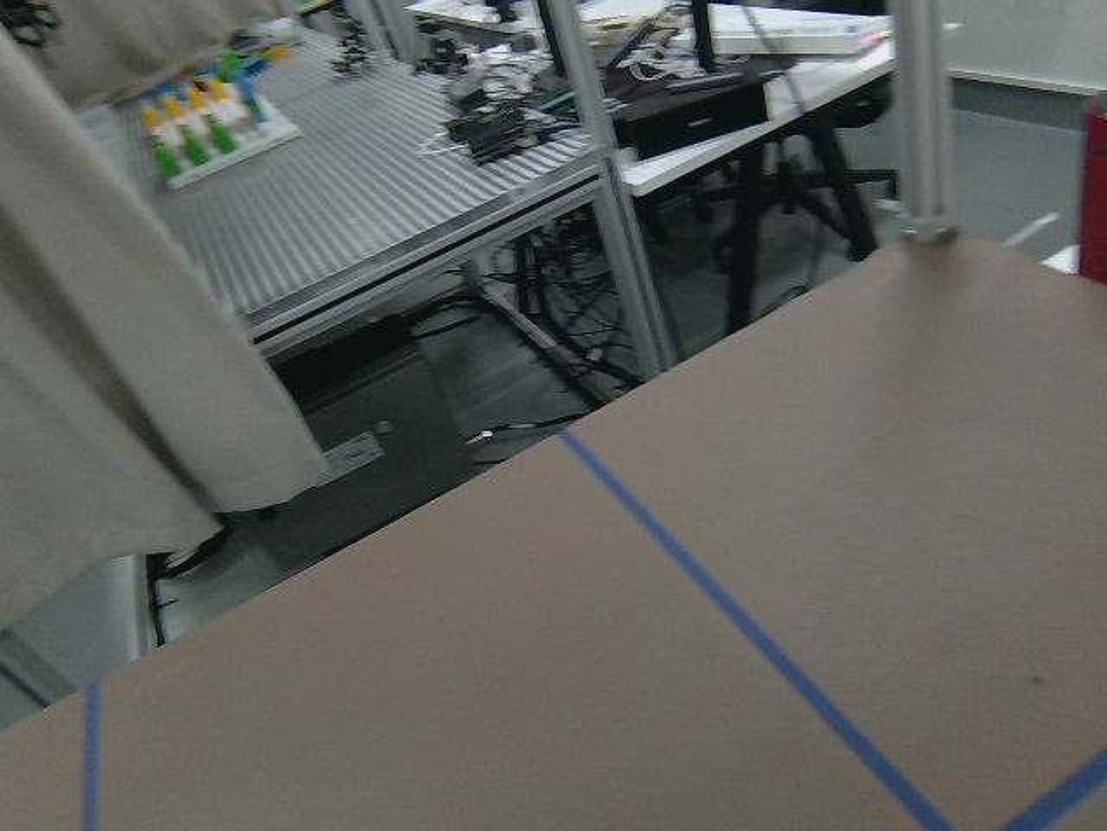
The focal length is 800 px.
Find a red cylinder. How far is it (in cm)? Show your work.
Location: (1094, 203)
Edge pixels: (1093, 97), (1093, 277)
Apparent size = 277 - 97 = 180 px
True size: about 13.0 cm
Depth = focal length * true size / apparent size = 800 * 13.0 / 180 = 57.8 cm
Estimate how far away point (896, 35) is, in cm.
61.1
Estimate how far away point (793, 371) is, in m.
0.63
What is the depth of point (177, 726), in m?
0.54
